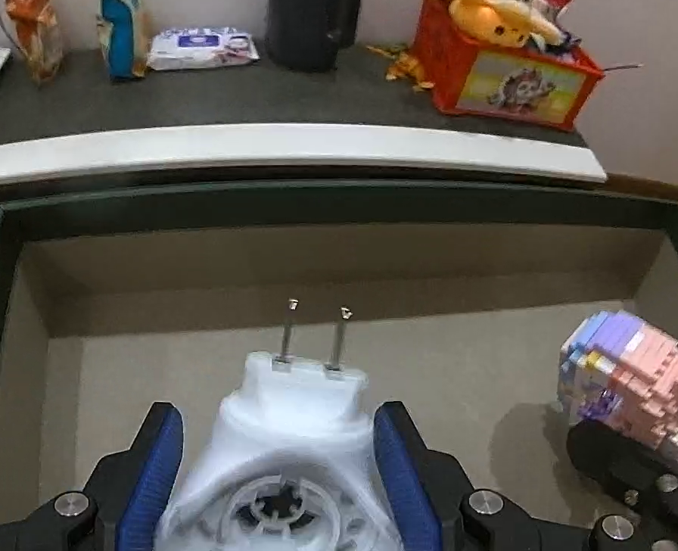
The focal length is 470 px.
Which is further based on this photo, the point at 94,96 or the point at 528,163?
the point at 528,163

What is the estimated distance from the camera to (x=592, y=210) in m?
0.173

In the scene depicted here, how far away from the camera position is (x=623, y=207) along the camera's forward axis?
0.175m

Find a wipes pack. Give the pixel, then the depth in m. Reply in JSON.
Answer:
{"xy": [200, 50], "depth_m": 0.741}

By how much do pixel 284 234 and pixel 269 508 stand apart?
8.5 centimetres

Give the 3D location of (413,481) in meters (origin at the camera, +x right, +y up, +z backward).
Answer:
(0.015, -0.039, -0.083)

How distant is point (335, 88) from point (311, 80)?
45 millimetres

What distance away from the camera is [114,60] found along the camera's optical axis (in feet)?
2.186

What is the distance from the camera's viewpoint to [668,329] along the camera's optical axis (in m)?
0.187

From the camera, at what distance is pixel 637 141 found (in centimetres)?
126.6

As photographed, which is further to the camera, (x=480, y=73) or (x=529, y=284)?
(x=480, y=73)

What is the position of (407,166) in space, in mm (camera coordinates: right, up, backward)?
(110, 170, -716)

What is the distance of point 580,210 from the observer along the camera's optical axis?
0.171m

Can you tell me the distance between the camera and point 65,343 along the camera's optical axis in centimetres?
14.8

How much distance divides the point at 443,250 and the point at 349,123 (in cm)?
60.8

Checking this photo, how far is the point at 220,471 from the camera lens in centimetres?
9.9

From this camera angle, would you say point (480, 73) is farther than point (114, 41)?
Yes

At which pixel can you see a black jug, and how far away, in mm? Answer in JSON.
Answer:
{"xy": [312, 7], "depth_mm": 676}

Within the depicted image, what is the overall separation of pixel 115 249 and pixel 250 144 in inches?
22.15

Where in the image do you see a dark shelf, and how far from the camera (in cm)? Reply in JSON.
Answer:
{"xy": [209, 99], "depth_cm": 71.0}
